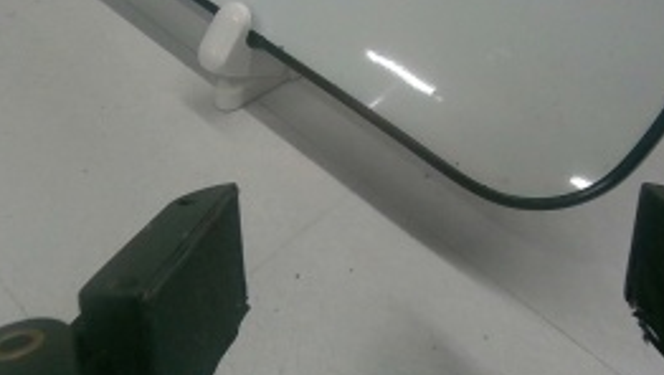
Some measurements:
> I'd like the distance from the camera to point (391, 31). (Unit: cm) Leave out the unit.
15.0
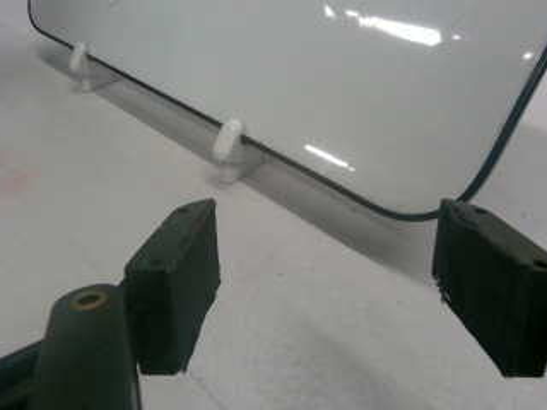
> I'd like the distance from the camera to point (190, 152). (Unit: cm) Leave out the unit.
23.9
